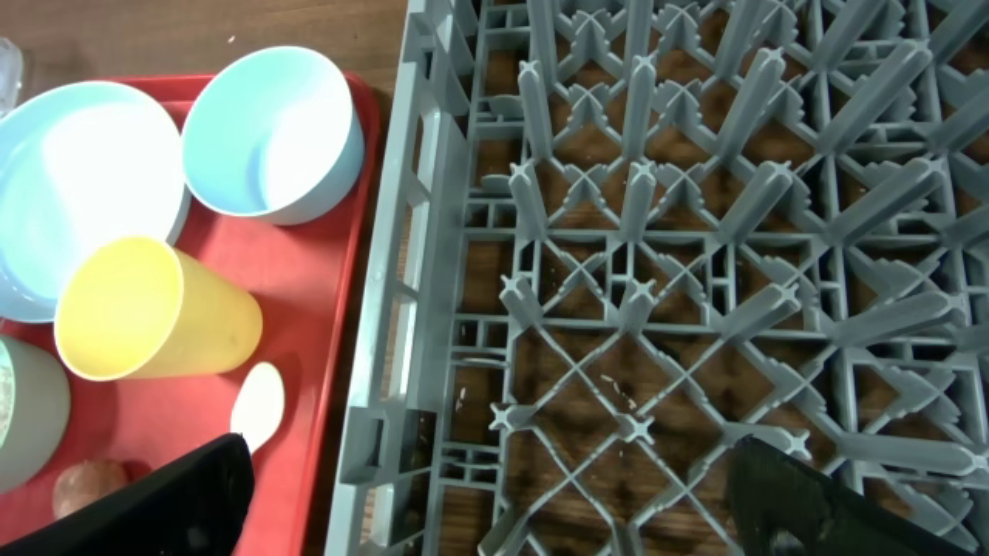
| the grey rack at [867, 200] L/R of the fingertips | Right. |
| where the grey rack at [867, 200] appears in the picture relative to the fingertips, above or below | Above. |
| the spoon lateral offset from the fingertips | 146 millimeters to the left. |
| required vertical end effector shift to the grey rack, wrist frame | 10 millimeters up. |
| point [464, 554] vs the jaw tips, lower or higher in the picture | Lower. |
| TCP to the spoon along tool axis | 178 millimeters. |
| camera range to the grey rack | 224 millimeters. |
